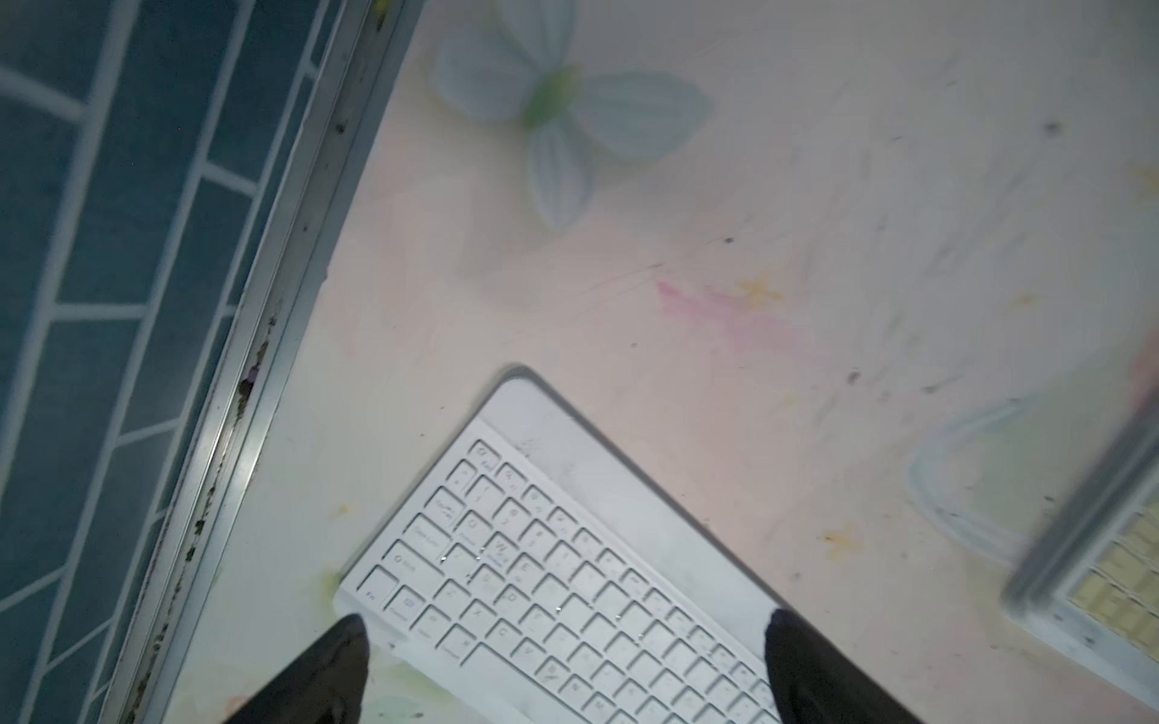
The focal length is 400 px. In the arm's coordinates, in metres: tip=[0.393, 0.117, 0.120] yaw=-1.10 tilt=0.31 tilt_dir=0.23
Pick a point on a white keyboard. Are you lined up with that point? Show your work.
White keyboard: at (553, 538)
Going straight down, the gripper lands at: (552, 456)
Error right in the image ≈ 0.000 m
Error up in the image ≈ -0.040 m
Image right, in the arm's axes = (cos(yaw), sin(yaw)) = (cos(-1.10), sin(-1.10)) = (0.454, -0.891)
Image up, in the arm's axes = (-sin(yaw), cos(yaw)) = (0.891, 0.454)
Move = error right × image right + error up × image up = 0.000 × (0.454, -0.891) + (-0.040) × (0.891, 0.454) = (-0.036, -0.018) m
New position = tip + move = (0.393, 0.117) + (-0.036, -0.018) = (0.357, 0.099) m
Distance to move = √((-0.036)² + (-0.018)²) = 0.040 m
Lined up (within 0.02 m)? 0.040 ≥ 0.02, so no
